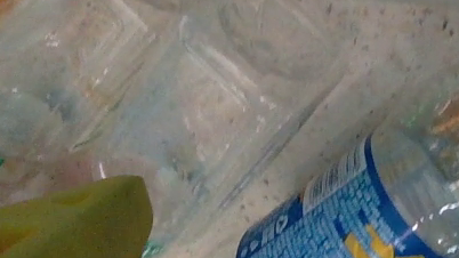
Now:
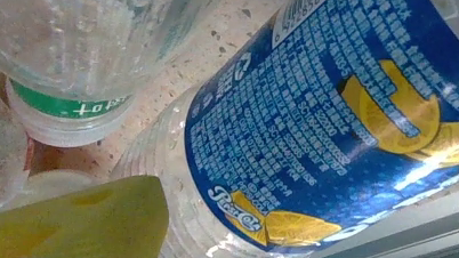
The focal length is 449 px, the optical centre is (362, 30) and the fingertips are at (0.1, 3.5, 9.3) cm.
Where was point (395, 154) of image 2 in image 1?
out of view
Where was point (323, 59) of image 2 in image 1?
[335, 223]
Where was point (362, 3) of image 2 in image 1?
[356, 195]
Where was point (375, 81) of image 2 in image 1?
[362, 235]
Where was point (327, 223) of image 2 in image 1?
out of view
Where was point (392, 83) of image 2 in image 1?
[370, 237]
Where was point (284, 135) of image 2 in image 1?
out of view
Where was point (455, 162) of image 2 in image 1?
out of view
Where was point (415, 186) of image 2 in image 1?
out of view
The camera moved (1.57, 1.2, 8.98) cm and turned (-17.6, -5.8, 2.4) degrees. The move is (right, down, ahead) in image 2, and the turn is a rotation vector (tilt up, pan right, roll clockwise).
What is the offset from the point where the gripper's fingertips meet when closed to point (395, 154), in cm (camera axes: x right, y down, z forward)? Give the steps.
Match in image 1: out of view, so can't triangulate
Depth ≈ 7.9 cm
Right of the camera = (x - centre x) · depth / focal length = (395 - 362) · 7.9 / 449 = 0.6 cm
Down from the camera = (y - centre y) · depth / focal length = (154 - 30) · 7.9 / 449 = 2.2 cm
From the fingertips = (right, down, depth) - fingertips = (0.6, 2.2, 7.9) - (0.1, 3.5, 9.3) = (0.5, -1.3, -1.4) cm
Between the fingers? maybe
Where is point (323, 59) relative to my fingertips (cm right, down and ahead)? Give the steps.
Match in image 1: (335, 223)
Lens distortion: small
With the camera's turn undone = (335, 223) rotated by (17.6, 5.8, -2.4) degrees = (386, 74)
Parallax in x = 386 - 323 = 63 px
Pixels from centre = 386 - 362 = 24 px
Depth = (focal length · move right - pixels from centre · move ahead) / parallax = (449 · 1.57 - 24 · 8.98) / 63 = (704.93 - 215.52) / 63 = 489.41 / 63 = 7.8 cm
Right of the camera = (x - centre x) · depth / focal length = (323 - 362) · 7.8 / 449 = -0.7 cm
Down from the camera = (y - centre y) · depth / focal length = (59 - 30) · 7.8 / 449 = 0.5 cm
From the fingertips = (right, down, depth) - fingertips = (-0.7, 0.5, 7.8) - (0.1, 3.5, 9.3) = (-0.8, -3.0, -1.5) cm
Between the fingers? no
